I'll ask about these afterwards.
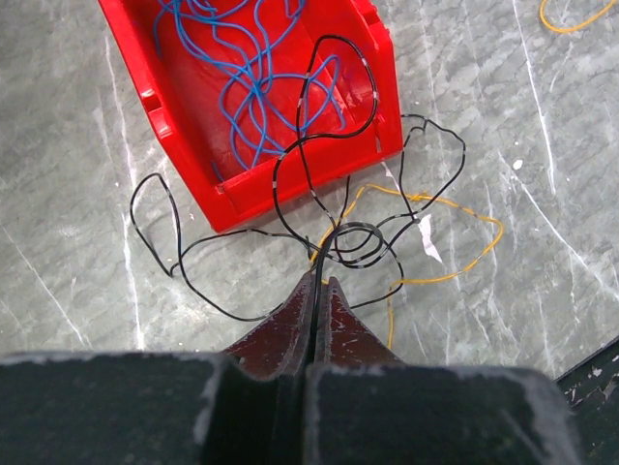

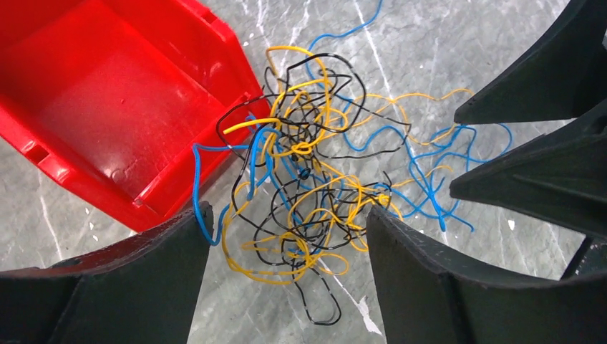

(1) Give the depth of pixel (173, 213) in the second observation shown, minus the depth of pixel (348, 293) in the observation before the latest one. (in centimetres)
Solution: -6.6 centimeters.
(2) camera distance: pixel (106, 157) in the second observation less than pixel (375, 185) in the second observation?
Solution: Yes.
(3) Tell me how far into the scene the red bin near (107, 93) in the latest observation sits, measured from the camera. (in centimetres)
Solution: 22.7 centimeters.
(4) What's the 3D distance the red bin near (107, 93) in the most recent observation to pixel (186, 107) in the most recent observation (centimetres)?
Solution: 5.6 centimeters.
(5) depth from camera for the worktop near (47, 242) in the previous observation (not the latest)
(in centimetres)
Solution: 25.8 centimeters.
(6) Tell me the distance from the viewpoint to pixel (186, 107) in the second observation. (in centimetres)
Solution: 24.0 centimeters.
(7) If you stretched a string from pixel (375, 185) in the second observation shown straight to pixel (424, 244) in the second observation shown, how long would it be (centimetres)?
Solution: 18.0 centimeters.
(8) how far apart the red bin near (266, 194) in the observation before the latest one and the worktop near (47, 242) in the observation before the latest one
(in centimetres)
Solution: 13.7 centimeters.
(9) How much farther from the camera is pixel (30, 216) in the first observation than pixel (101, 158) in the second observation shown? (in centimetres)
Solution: 4.5 centimeters.
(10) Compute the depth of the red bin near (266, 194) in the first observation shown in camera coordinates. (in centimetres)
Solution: 23.2 centimeters.
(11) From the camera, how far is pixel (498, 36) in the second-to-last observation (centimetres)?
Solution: 29.5 centimeters.
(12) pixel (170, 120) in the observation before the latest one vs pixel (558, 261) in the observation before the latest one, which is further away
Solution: Pixel (558, 261) in the observation before the latest one.
